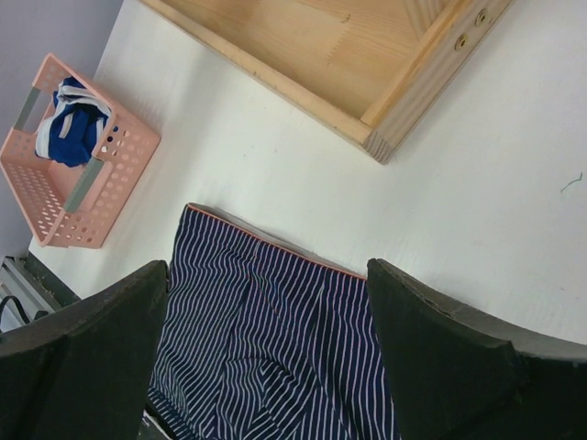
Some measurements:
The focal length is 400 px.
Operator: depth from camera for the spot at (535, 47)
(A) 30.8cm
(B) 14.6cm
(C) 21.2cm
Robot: (A)
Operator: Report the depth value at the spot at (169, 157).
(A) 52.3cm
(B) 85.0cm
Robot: (A)
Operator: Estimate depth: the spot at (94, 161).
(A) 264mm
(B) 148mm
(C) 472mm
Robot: (C)
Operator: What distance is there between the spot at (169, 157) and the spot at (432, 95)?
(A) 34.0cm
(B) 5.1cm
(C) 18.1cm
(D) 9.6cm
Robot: (A)
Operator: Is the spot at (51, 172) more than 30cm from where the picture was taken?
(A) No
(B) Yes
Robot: (B)
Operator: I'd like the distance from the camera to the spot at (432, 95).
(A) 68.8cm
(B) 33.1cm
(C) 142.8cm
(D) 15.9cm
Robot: (B)
